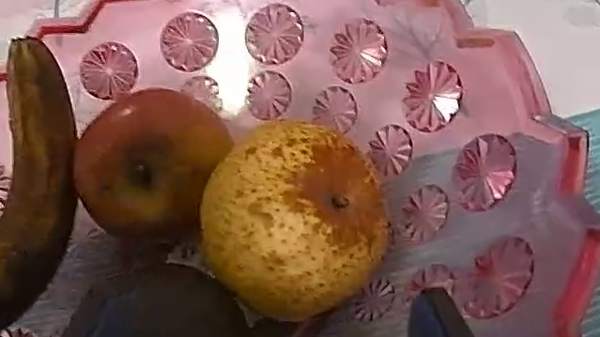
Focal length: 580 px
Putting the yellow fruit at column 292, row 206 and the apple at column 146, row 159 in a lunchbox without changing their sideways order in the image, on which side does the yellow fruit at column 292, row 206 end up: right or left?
right

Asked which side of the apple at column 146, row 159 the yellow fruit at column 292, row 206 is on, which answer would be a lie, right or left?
left

